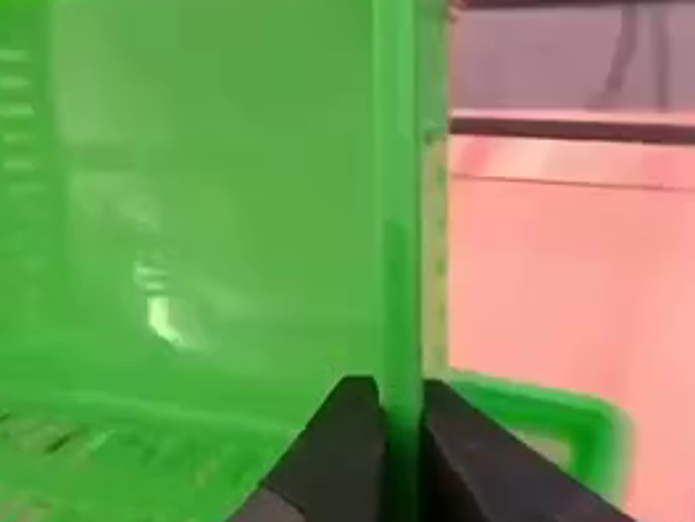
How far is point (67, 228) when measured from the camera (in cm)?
21.3

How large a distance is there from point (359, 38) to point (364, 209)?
0.114 ft

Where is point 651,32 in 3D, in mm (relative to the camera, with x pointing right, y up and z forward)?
(733, 550, 2100)

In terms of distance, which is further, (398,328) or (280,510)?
(398,328)

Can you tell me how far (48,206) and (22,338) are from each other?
36 mm

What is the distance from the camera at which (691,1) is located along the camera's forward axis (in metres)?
2.16

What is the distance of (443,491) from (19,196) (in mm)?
171

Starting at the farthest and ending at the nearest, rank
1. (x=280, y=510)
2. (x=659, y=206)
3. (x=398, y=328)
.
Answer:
(x=659, y=206)
(x=398, y=328)
(x=280, y=510)

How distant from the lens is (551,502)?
0.07 metres

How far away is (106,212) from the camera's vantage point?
207 millimetres

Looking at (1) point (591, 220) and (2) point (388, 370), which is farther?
(1) point (591, 220)

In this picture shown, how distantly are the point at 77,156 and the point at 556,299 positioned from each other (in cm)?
19.1

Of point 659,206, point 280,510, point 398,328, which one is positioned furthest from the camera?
point 659,206

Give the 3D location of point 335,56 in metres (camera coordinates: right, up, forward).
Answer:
(-0.003, 0.042, 0.177)

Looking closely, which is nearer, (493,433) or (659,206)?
(493,433)

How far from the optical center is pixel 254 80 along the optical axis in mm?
186

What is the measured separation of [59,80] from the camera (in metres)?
0.21

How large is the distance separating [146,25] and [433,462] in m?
0.14

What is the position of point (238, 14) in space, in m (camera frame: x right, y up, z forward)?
(-0.024, 0.054, 0.186)

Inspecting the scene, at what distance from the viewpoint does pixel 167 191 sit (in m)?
0.20

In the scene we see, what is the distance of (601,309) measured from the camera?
318 millimetres

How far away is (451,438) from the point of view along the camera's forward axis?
0.09 meters

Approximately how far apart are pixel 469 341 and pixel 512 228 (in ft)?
0.20
